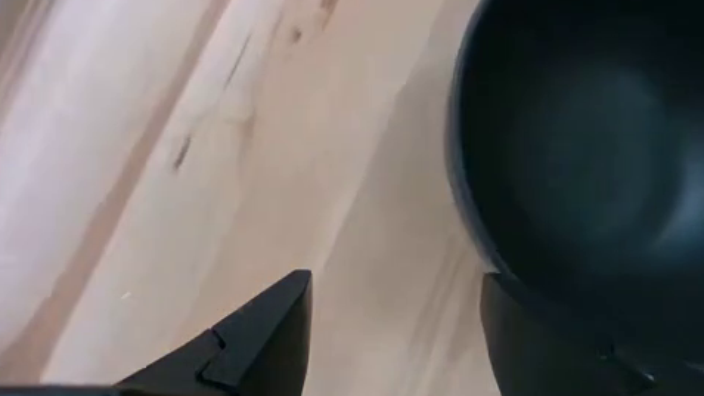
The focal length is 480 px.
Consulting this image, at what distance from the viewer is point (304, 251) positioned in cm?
20.8

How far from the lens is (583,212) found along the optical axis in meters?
0.205

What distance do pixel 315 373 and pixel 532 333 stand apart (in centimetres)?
14.3

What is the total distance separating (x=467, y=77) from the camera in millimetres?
155

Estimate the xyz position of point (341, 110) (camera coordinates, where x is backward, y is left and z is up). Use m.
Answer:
(-0.215, 0.005, 0.039)

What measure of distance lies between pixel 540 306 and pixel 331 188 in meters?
0.137

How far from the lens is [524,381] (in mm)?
81

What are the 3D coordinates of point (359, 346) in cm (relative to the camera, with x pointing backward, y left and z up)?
(-20.5, -0.3, -6.4)

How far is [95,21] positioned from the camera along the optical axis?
0.698ft

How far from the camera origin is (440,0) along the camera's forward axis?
0.224 metres

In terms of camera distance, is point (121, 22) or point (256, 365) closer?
point (256, 365)

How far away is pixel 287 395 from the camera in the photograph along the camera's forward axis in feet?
0.278

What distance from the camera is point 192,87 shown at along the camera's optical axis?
0.697 ft

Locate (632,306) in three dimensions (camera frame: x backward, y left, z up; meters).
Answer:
(-0.177, -0.107, -0.041)

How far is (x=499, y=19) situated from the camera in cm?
16.5

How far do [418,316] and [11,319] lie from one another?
6.72 inches

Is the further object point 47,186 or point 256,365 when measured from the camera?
point 47,186

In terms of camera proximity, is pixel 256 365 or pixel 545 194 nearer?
pixel 256 365

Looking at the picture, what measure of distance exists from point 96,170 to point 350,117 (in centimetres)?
11.2

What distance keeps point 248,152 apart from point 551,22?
0.441 ft

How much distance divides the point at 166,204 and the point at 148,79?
2.20 inches
